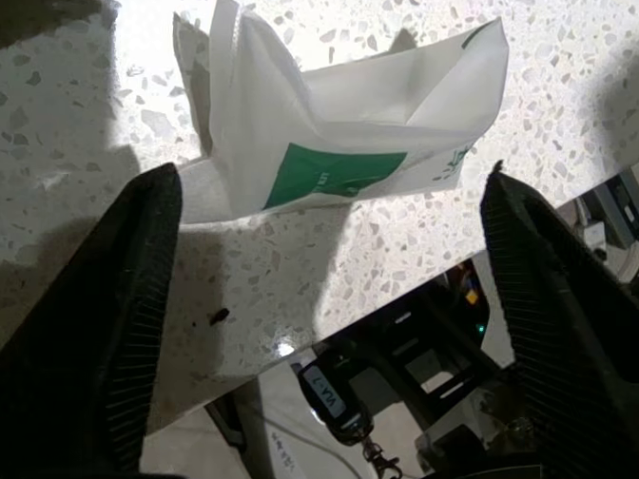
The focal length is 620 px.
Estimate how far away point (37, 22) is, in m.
0.147
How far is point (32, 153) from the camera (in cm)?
15.3
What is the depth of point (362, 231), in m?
0.188
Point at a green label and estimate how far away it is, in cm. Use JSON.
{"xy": [313, 172], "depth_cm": 13.7}
